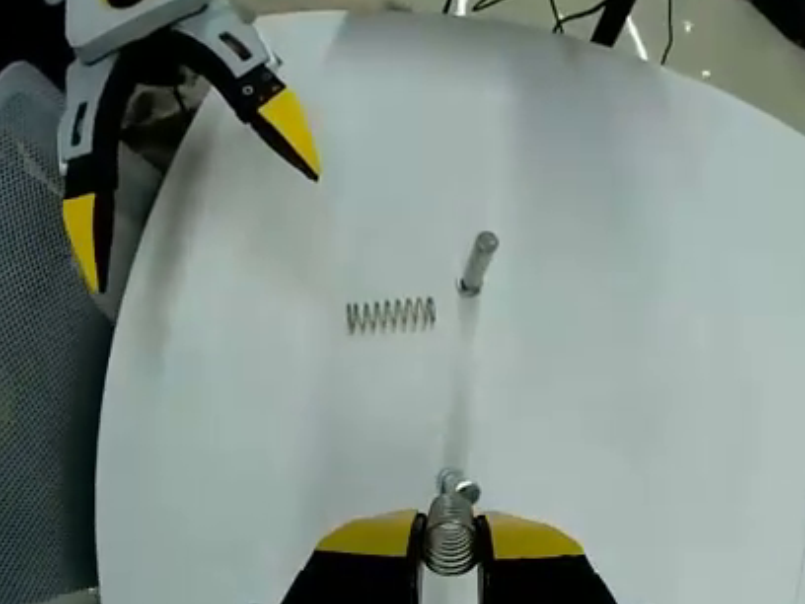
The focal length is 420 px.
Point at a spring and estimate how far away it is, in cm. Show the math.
Location: (393, 314)
Edge pixels: (348, 318), (434, 312)
Apparent size = √((434 - 348)² + (318 - 312)²) = 86 px
Actual size ≈ 5.3 cm
Distance = focal length × actual size / apparent size = 420 × 5.3 / 86 = 25.9 cm
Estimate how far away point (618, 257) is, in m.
0.280
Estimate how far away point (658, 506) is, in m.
0.232
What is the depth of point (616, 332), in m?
0.263
